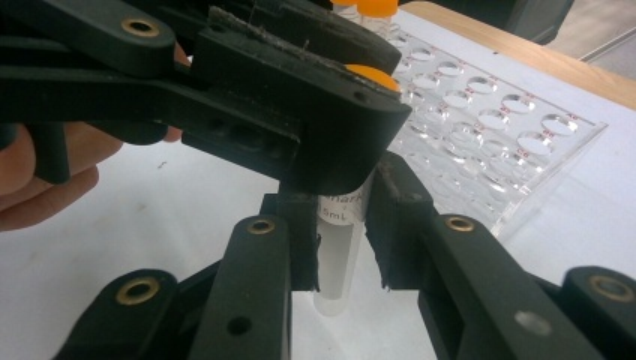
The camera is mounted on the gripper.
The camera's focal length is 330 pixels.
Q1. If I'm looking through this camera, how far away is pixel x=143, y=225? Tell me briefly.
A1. That's 21.6 centimeters.

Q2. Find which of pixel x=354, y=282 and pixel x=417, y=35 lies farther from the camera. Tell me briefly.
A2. Pixel x=417, y=35 is the farther one.

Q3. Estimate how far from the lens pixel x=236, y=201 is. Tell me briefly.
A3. I'd estimate 22.9 centimeters.

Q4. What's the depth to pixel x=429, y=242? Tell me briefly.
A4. Close to 7.3 centimeters.

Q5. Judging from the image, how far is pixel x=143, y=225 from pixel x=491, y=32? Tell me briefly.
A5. I get 48.1 centimeters.

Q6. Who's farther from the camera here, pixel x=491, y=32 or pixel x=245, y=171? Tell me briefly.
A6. It's pixel x=491, y=32.

